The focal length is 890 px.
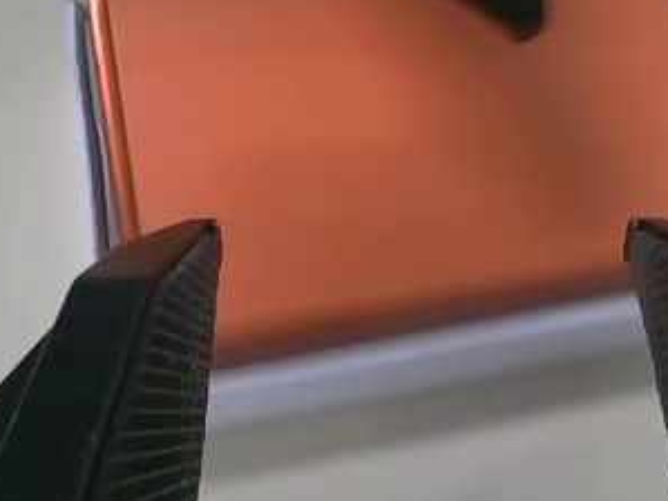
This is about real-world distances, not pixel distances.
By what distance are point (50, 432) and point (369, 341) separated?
0.294 feet

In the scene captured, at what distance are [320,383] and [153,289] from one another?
0.284 ft

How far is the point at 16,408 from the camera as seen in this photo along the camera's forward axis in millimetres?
66

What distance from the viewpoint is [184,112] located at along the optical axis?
14.4 cm

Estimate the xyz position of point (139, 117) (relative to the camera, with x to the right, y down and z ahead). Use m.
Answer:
(-0.032, -0.022, 0.144)

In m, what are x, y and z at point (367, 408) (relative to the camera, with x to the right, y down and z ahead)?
(0.006, 0.027, 0.157)

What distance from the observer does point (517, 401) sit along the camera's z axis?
15.8 centimetres

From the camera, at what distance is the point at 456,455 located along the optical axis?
15.3 cm

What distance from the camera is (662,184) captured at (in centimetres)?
15.8

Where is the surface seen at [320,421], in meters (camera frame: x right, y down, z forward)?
(-0.002, 0.029, 0.155)

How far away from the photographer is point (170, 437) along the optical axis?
0.077 m

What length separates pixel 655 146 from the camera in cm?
16.0

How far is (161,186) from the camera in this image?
0.464 ft

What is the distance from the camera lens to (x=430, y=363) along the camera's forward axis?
0.161 metres
